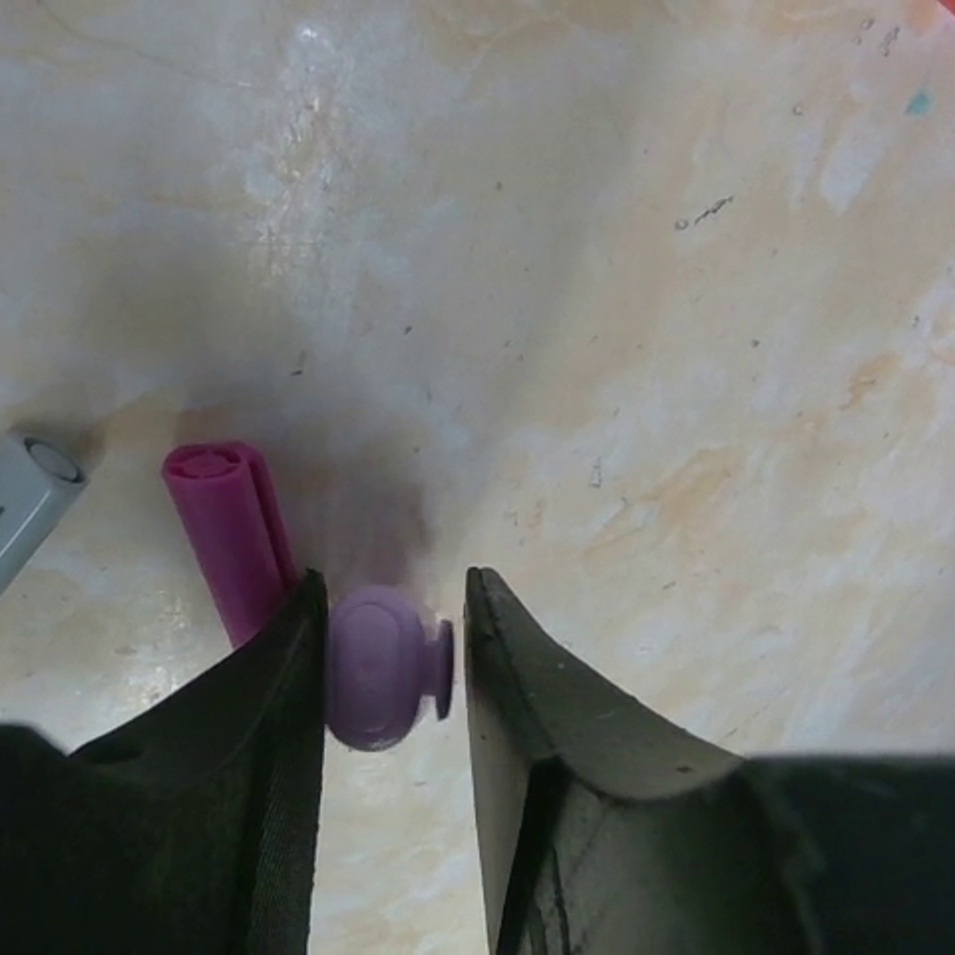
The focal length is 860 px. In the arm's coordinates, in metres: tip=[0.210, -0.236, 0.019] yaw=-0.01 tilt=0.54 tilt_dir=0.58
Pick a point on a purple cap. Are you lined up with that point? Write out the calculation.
Purple cap: at (384, 673)
Going straight down, the gripper lands at: (381, 562)
Offset right in the picture ≈ -0.012 m
Offset up in the picture ≈ 0.003 m
Picture right, in the arm's axes = (cos(yaw), sin(yaw)) = (cos(-0.01), sin(-0.01)) = (1.000, -0.010)
Picture up, in the arm's axes = (-sin(yaw), cos(yaw)) = (0.010, 1.000)
Move = offset right × picture right + offset up × picture up = -0.012 × (1.000, -0.010) + 0.003 × (0.010, 1.000) = (-0.012, 0.003) m
Goal = tip + move = (0.210, -0.236) + (-0.012, 0.003) = (0.198, -0.233) m
Length of the move = √((-0.012)² + 0.003²) = 0.012 m
Lined up (within 0.02 m)? 0.012 < 0.02, so yes
